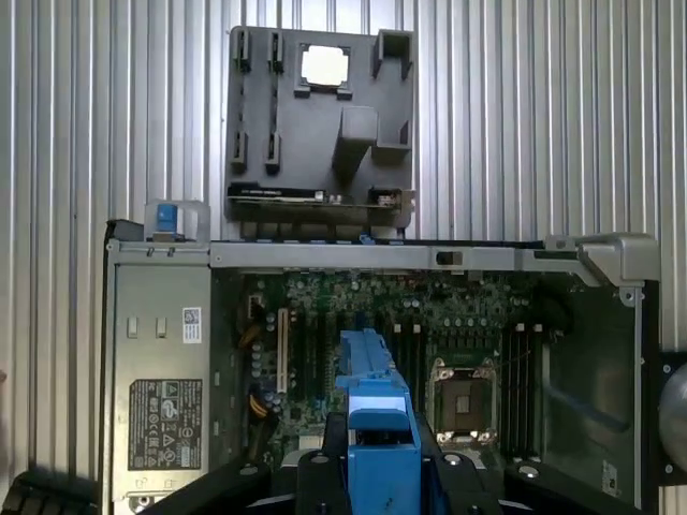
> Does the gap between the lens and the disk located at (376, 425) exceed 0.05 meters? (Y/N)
Y
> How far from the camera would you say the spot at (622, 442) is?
Approx. 0.350 meters
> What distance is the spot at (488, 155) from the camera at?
Approx. 0.488 meters
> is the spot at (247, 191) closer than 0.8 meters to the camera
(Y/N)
Y
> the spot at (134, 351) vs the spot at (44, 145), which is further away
The spot at (44, 145)
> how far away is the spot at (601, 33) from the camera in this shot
Approx. 0.507 meters
